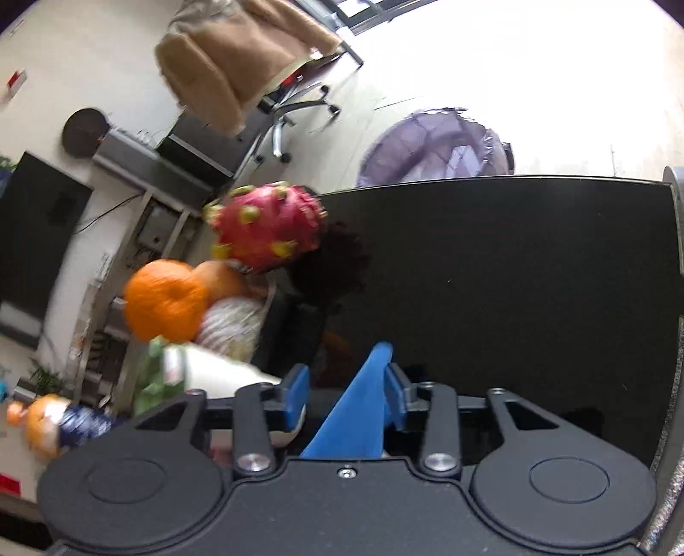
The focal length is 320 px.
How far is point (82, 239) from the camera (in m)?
1.570
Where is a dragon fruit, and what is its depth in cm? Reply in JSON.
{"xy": [269, 224], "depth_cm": 32.9}
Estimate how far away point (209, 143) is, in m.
1.714
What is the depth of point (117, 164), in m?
1.521
